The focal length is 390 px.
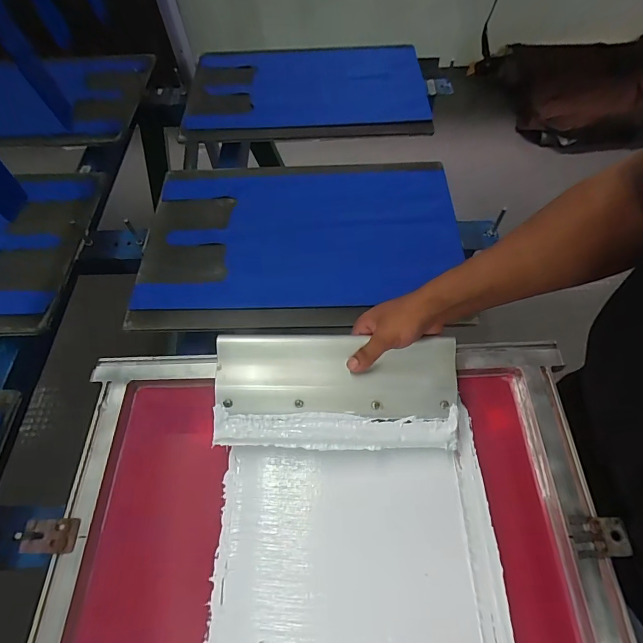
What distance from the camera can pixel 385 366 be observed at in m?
0.475

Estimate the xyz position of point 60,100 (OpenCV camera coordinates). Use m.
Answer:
(-0.422, -0.359, 0.628)

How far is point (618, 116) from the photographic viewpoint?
2.031m

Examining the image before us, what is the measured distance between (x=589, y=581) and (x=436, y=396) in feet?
0.792

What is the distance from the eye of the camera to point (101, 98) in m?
0.949

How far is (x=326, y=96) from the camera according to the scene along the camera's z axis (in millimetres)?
988

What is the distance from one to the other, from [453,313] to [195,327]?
0.411m

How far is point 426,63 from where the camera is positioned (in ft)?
7.317

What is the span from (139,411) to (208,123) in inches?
26.01

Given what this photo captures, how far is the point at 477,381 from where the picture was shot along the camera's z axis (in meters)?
0.548

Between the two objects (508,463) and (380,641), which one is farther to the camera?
(508,463)

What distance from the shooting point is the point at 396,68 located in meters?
0.996

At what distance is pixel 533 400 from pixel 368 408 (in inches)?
8.63

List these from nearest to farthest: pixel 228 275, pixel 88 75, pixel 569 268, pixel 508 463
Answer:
pixel 569 268 < pixel 508 463 < pixel 228 275 < pixel 88 75

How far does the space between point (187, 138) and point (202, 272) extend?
39.7 centimetres

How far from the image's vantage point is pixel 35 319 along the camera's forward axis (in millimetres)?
655

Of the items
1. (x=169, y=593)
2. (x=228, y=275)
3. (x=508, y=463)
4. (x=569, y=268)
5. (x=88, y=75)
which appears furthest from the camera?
(x=88, y=75)

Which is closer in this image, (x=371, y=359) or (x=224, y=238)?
(x=371, y=359)

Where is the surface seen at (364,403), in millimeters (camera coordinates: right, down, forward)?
(53, 102, 484)

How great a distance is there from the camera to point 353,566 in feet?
1.508

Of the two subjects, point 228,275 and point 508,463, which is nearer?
point 508,463

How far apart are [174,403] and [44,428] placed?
116.6cm

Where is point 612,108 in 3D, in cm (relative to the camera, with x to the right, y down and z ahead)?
(152.8, -112.0, 203.6)
